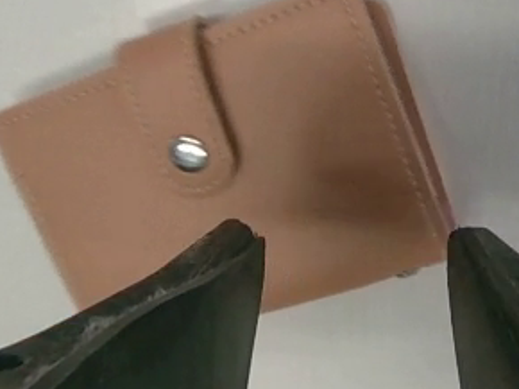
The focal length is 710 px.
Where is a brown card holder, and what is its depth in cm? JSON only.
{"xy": [283, 97], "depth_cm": 17.3}
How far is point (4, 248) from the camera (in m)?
0.212
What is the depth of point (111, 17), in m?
0.183
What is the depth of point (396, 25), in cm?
17.9
